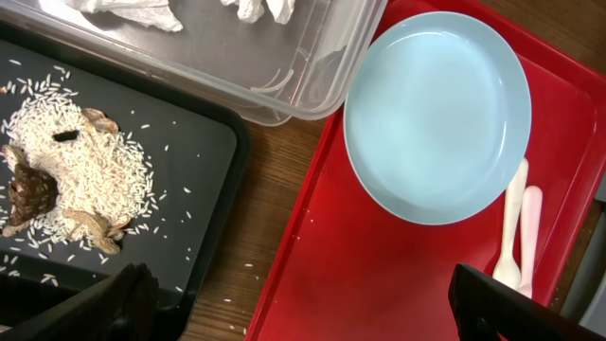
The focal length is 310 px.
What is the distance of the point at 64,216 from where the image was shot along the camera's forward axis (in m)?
0.23

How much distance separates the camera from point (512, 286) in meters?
0.32

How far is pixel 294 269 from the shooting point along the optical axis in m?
0.28

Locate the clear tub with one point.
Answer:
[283, 65]

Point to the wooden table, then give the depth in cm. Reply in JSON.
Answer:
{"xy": [270, 227], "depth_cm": 27.1}

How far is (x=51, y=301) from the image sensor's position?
0.773ft

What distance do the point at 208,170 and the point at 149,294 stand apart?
0.17 meters

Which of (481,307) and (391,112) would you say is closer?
(481,307)

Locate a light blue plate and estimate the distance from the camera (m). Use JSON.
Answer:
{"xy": [436, 113], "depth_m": 0.286}

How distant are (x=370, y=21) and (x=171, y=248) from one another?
222 millimetres

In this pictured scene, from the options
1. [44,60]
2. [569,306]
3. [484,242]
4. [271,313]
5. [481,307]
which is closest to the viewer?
[481,307]

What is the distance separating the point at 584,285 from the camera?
33.9cm

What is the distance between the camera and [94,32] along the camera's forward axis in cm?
22.1

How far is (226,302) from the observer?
27.0 cm

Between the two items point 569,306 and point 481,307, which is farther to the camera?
point 569,306

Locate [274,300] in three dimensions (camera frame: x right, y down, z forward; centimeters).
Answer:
(-2.7, 11.6, 27.6)

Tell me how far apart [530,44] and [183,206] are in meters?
0.35

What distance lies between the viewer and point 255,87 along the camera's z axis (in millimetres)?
251

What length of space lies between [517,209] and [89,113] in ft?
1.30

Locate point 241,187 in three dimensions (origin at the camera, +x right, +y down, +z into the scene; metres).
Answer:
(-0.053, 0.013, 0.262)

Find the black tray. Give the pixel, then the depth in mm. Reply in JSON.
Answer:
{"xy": [204, 155], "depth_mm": 250}
